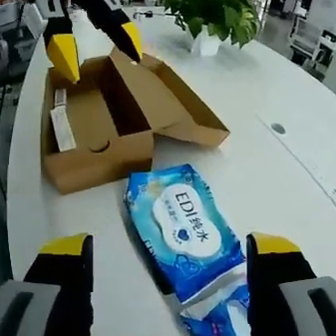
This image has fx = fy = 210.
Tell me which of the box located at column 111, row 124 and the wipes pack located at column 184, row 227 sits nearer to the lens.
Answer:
The wipes pack
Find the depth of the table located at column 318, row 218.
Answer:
31.2 cm
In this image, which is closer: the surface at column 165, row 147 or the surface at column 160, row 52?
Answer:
The surface at column 165, row 147
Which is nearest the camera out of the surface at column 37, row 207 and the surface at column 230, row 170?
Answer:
The surface at column 37, row 207
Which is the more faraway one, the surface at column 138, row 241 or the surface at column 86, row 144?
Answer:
The surface at column 86, row 144
